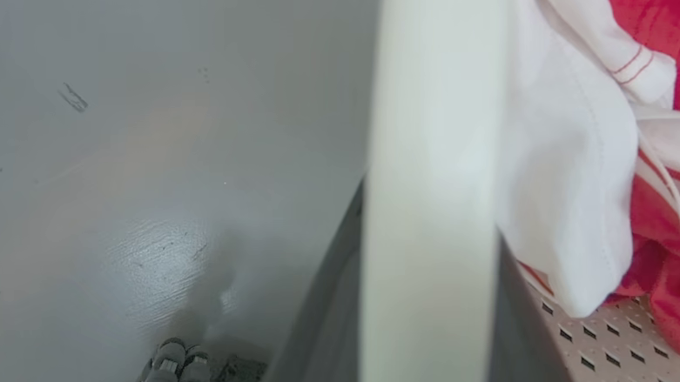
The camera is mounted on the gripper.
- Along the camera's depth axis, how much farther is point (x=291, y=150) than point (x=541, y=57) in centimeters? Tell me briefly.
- 25.9 cm behind.
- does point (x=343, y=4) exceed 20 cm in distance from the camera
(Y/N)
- Y
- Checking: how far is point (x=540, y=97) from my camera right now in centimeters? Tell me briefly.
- It's 11.8 cm away.
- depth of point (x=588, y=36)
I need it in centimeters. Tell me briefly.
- 11.4 cm, roughly.
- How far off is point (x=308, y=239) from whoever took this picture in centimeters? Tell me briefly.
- Approximately 40.5 cm.
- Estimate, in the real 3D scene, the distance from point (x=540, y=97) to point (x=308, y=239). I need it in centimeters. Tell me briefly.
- The distance is about 30.8 cm.
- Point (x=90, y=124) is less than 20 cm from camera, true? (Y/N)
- N
